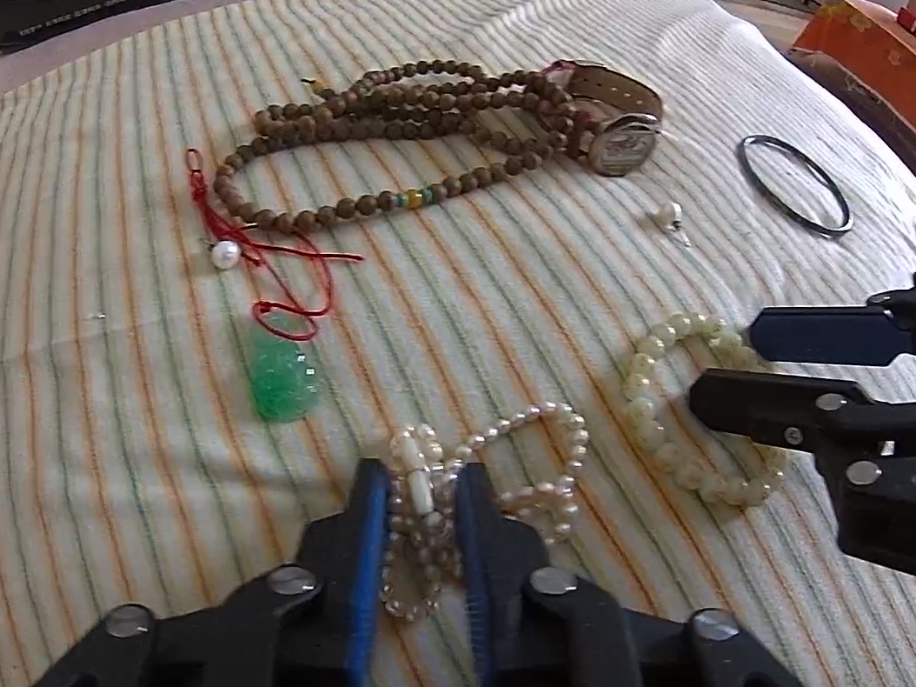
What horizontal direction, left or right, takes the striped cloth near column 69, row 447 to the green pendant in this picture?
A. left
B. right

B

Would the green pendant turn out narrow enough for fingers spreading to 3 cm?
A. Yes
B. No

A

